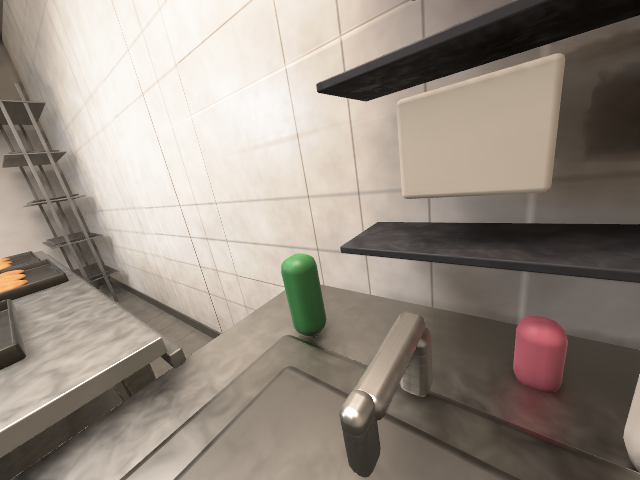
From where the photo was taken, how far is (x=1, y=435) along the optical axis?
45.2cm

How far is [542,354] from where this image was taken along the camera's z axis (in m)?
0.431

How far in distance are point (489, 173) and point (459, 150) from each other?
0.059 metres

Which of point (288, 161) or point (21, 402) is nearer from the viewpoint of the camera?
point (21, 402)

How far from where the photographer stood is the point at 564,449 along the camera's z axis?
0.322m

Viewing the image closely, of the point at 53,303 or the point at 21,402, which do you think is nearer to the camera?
the point at 21,402

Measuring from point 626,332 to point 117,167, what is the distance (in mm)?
2934

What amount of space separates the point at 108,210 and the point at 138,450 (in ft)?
9.863

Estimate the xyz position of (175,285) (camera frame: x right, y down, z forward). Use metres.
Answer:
(-1.279, 0.403, 2.195)

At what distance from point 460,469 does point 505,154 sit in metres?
0.435

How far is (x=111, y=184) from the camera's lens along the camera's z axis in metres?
2.315

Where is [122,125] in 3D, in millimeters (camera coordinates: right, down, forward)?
(-1387, -804, 1741)

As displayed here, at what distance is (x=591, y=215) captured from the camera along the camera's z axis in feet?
1.703

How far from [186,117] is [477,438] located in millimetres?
1563

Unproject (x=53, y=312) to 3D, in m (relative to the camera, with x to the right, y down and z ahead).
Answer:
(-0.996, 0.271, 0.927)

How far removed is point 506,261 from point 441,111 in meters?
0.266

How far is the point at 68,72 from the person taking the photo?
2.016 meters

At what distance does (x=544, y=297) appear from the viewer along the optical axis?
24.22 inches

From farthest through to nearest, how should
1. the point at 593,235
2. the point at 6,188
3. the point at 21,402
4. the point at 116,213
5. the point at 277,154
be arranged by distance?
the point at 6,188 → the point at 116,213 → the point at 277,154 → the point at 21,402 → the point at 593,235

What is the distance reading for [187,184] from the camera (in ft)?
4.843

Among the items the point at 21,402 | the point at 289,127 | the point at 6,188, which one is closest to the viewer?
the point at 21,402

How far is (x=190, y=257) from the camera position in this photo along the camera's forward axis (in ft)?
5.913

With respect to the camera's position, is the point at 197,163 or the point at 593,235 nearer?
the point at 593,235
